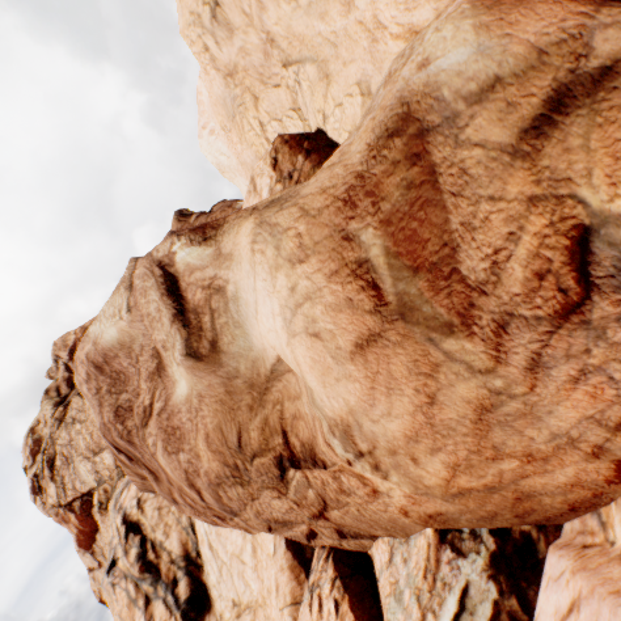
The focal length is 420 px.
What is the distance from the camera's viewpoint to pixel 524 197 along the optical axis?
5.66 m

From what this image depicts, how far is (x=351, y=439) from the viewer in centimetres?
709

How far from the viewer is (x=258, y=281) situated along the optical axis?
7.42m

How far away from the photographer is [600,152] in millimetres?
5321

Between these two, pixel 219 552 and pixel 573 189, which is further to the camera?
pixel 219 552

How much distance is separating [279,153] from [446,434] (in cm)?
854

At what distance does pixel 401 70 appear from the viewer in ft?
22.0

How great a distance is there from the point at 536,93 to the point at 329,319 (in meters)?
4.19

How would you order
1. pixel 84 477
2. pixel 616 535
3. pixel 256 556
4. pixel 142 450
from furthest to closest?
pixel 84 477 > pixel 142 450 > pixel 256 556 > pixel 616 535

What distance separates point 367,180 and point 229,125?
1207cm

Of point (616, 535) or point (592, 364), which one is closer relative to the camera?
point (592, 364)

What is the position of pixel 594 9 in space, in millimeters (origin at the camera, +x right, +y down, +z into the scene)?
(3693, -3886, 5596)

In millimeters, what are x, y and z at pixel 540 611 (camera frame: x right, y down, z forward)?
(3637, 4759, 6198)

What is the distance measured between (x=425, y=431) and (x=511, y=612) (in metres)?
3.42

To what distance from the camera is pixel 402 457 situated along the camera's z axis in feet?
21.8

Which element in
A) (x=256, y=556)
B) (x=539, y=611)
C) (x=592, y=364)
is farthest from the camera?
(x=256, y=556)

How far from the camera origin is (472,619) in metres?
6.52

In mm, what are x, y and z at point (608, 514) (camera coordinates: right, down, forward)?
(4622, 3163, 6139)

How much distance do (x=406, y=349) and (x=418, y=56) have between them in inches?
173

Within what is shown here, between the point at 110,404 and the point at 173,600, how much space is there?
687 centimetres

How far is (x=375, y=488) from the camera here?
7.28 metres

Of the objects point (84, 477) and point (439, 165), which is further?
point (84, 477)

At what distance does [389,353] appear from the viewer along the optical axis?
602 centimetres
